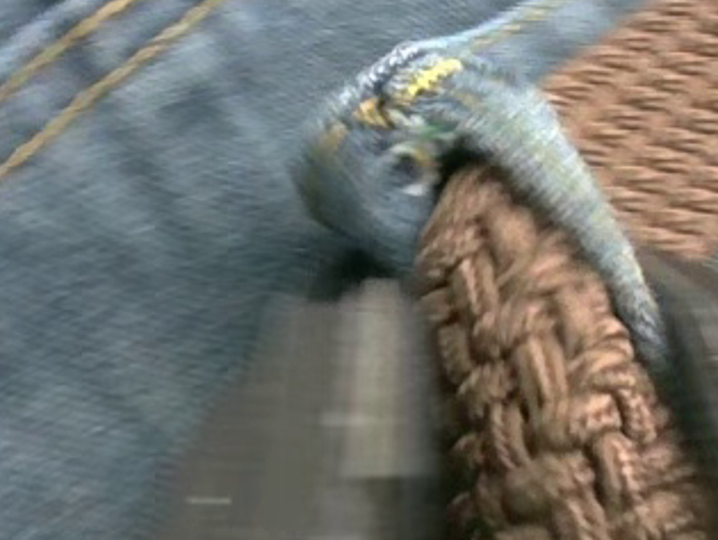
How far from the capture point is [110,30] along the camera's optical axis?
0.350ft

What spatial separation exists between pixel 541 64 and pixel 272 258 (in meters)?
0.042

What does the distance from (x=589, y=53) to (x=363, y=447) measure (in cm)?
7.0

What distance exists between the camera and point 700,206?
10.0cm

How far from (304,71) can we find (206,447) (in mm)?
59

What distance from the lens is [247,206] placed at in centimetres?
10.2

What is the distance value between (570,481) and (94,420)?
0.049 metres

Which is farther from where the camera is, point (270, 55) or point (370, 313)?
point (270, 55)

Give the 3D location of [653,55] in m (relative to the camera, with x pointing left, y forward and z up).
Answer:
(-0.037, 0.110, 0.027)

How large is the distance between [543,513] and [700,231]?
4.9 cm

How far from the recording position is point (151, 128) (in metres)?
0.103

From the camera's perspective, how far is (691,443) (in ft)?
0.215

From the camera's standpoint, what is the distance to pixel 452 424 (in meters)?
0.070

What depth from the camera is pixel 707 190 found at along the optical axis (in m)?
0.101

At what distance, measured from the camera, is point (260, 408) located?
0.067 meters

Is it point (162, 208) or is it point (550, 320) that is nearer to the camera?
point (550, 320)

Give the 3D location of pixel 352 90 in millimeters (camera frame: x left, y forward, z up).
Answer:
(1, 87, 17)

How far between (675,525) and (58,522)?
5.6cm

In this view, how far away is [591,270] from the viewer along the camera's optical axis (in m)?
0.072

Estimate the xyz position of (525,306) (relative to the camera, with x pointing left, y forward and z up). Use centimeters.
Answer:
(-1.3, 7.0, -0.3)

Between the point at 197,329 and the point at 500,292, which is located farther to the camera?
the point at 197,329
